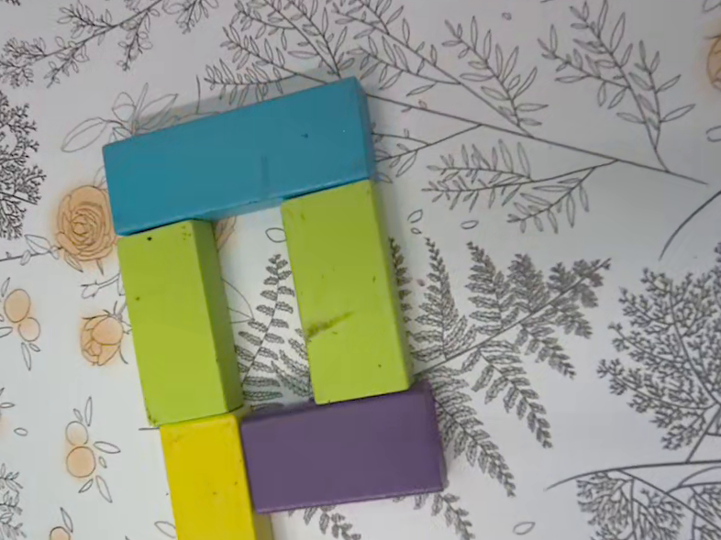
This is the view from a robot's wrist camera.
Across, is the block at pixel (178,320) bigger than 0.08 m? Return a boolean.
false
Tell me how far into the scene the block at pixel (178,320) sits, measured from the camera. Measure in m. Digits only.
0.20
